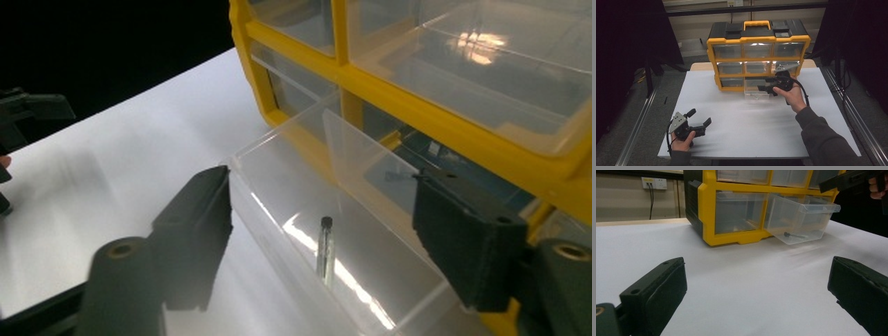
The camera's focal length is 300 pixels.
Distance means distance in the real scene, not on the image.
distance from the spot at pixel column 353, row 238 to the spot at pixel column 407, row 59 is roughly 14 cm
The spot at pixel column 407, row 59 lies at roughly 15 cm from the camera.
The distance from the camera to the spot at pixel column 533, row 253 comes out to 7 cm.
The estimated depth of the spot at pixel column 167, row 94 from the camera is 44 cm.
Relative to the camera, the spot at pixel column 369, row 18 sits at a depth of 16 cm.
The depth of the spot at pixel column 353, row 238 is 24 cm.
